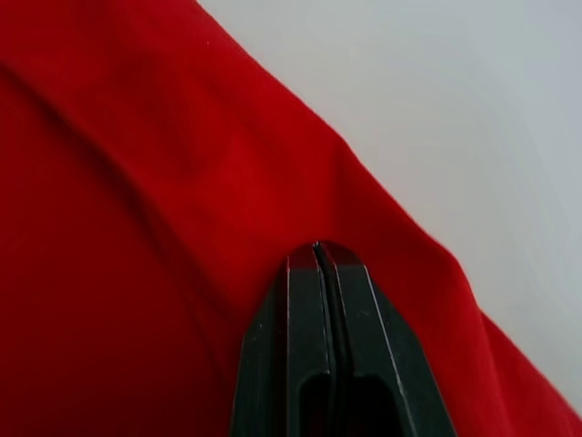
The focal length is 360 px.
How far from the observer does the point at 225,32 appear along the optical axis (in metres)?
0.12

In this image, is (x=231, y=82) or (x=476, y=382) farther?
(x=231, y=82)

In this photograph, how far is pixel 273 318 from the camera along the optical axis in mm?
66

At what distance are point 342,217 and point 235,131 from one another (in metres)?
0.04

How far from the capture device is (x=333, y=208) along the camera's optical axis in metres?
0.10

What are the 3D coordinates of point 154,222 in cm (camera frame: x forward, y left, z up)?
(9.0, 3.5, -0.2)

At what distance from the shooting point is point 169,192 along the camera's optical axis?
3.62 inches

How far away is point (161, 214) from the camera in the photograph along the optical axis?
9.0 cm

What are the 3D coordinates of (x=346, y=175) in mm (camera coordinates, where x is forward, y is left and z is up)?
(106, -16, 12)

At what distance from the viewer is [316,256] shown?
80 mm

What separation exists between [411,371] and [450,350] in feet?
0.11

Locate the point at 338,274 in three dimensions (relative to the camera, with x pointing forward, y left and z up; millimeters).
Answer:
(71, -9, -12)

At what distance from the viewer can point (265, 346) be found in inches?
2.38

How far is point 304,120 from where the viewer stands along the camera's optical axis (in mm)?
112

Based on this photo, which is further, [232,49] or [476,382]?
[232,49]

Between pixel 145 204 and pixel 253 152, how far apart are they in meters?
0.03

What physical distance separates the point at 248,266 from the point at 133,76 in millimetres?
67

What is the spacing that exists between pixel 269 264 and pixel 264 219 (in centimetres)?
1.2

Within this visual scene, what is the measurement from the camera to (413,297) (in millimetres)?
90
